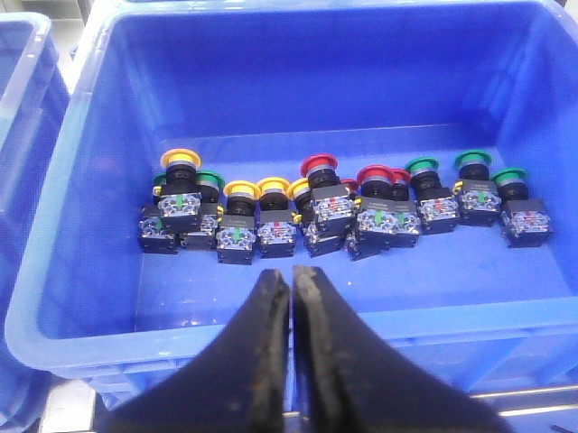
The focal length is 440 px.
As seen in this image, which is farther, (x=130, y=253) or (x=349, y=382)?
(x=130, y=253)

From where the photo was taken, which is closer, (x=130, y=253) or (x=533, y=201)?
(x=130, y=253)

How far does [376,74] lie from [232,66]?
0.154 metres

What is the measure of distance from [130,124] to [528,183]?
1.331 feet

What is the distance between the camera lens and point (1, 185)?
0.304m

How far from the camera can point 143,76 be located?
0.449 m

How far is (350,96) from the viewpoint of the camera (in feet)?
1.643

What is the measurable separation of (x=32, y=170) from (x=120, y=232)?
81mm

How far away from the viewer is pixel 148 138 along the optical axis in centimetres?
48.5

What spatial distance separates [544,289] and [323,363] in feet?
1.346

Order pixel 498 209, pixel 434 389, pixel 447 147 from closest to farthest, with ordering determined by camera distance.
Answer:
pixel 434 389 < pixel 498 209 < pixel 447 147

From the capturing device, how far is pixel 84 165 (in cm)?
31.1

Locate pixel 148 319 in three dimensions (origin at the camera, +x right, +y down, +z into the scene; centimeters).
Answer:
(-12.6, 11.0, 39.6)

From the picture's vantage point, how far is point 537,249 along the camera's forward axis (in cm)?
43.6

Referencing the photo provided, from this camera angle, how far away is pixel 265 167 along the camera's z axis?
0.505 meters

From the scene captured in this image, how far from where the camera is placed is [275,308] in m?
0.099

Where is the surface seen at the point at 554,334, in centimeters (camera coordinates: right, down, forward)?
(14.5, 7.5, 24.4)

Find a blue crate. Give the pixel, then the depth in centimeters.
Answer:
(298,81), 47.7 centimeters
